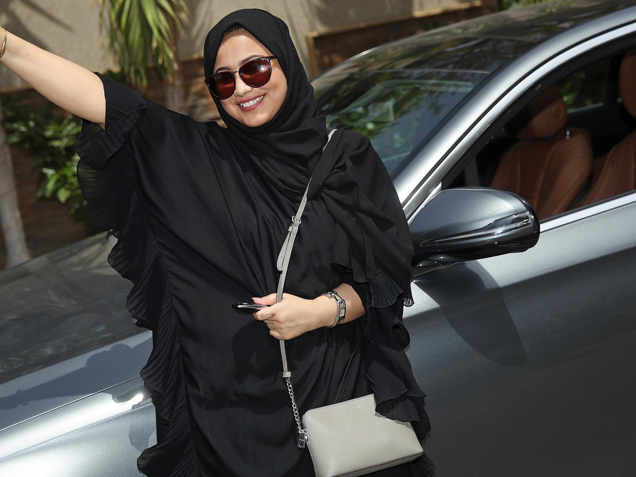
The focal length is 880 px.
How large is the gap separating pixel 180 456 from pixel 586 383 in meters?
1.06

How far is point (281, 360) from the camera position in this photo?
190 cm

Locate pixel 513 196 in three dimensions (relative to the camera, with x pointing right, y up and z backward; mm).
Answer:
(463, 100, -2092)

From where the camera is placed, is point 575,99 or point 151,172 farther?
point 575,99

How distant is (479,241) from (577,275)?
42 centimetres

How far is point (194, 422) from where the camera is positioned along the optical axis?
6.34 ft

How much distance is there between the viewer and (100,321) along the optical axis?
7.40ft

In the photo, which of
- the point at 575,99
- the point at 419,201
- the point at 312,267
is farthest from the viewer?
the point at 575,99

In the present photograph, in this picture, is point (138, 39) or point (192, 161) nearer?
point (192, 161)

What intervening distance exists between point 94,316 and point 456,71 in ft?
4.10

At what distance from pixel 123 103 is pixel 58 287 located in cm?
96

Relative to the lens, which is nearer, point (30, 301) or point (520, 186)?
point (30, 301)

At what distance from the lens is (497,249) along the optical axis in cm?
204

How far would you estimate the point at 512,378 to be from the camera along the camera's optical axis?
221 centimetres

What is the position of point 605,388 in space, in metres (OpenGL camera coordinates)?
(0.75, -0.39, -2.31)

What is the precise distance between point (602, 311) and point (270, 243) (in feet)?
3.19

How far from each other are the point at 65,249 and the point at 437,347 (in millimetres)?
1623

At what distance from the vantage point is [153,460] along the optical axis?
1.88 metres

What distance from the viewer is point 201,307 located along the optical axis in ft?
6.24

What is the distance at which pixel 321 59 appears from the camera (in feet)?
28.4

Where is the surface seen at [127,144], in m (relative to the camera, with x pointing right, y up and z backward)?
(-0.41, 0.20, -1.89)

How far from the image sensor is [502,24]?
292 cm

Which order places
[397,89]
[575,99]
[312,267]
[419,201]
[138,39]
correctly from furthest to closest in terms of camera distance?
[575,99] → [138,39] → [397,89] → [419,201] → [312,267]
